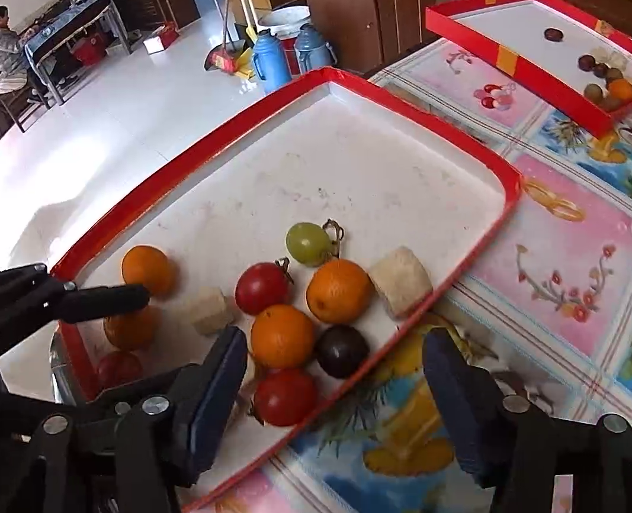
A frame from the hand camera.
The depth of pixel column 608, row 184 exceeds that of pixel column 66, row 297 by 6.4 cm.
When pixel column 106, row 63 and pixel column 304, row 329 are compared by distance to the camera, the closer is pixel column 304, row 329.
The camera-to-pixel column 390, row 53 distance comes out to 137.4 cm.
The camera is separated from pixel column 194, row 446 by 6.5 cm.
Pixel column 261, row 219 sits 25.4 cm from the camera.
